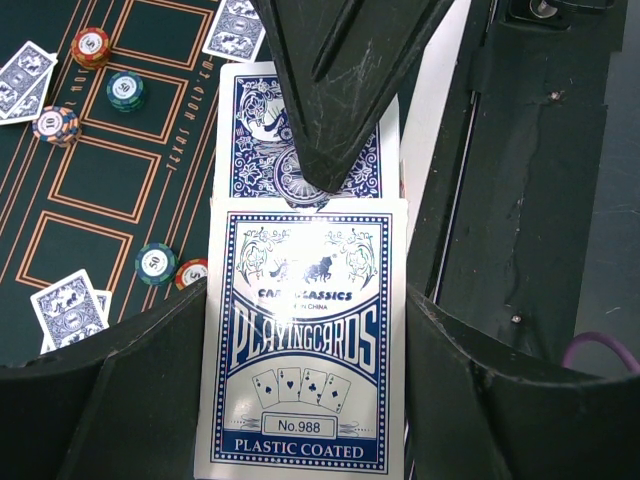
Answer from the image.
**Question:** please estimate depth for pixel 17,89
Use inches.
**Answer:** around 17.2 in

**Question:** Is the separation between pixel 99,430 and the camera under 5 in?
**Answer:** yes

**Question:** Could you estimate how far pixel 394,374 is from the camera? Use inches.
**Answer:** around 4.7 in

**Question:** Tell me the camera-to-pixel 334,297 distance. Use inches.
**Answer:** around 4.9 in

